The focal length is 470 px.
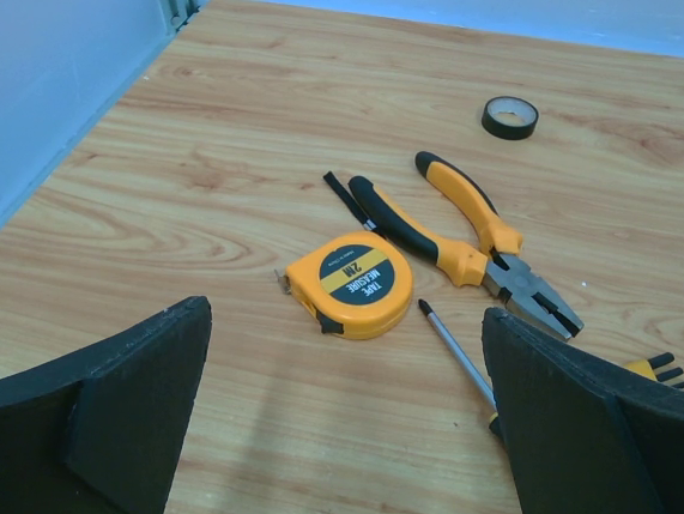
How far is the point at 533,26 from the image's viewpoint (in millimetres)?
478

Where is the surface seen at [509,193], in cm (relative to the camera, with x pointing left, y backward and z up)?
(-11.7, -32.4, 4.4)

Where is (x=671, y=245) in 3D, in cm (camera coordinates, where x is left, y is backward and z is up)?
(-21.3, -29.7, 0.8)

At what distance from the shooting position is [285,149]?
349 millimetres

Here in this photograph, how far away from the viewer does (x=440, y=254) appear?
0.882 feet

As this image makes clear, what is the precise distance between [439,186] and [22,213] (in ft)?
0.91

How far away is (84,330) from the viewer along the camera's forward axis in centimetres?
25.2

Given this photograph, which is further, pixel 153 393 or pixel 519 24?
pixel 519 24

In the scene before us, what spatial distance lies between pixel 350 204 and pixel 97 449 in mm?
240

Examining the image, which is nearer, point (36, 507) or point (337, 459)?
point (36, 507)

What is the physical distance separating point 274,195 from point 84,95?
0.25 meters

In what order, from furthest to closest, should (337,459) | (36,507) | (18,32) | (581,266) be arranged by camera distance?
(18,32) > (581,266) > (337,459) > (36,507)

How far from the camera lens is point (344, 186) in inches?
12.80

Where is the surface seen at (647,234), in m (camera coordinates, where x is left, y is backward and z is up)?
(-0.201, -0.303, 0.015)

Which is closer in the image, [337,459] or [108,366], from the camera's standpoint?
[108,366]

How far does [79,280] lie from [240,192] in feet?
0.37

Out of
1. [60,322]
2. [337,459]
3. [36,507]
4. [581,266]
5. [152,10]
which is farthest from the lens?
[152,10]

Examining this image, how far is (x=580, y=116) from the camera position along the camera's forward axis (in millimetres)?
383

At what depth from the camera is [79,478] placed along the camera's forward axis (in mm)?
80

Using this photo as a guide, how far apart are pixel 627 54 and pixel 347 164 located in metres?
0.32

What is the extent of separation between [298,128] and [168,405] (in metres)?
0.28

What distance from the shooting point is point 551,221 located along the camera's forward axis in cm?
30.8

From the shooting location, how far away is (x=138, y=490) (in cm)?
10.2
